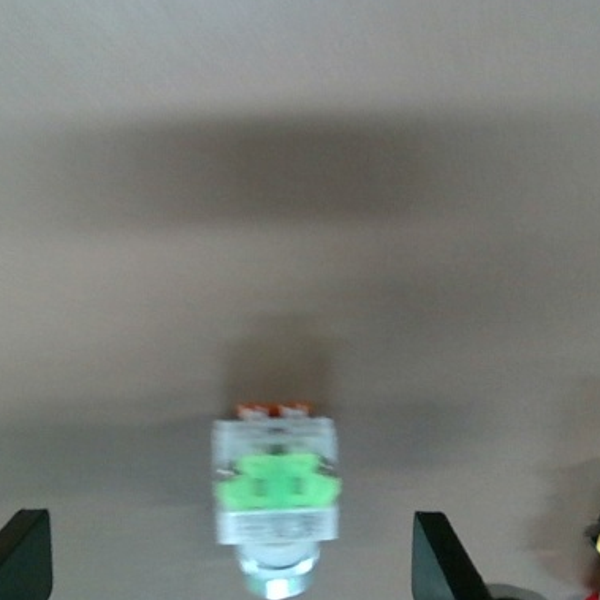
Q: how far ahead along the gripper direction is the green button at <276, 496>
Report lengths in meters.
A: 0.032 m
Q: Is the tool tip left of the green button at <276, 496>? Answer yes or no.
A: yes
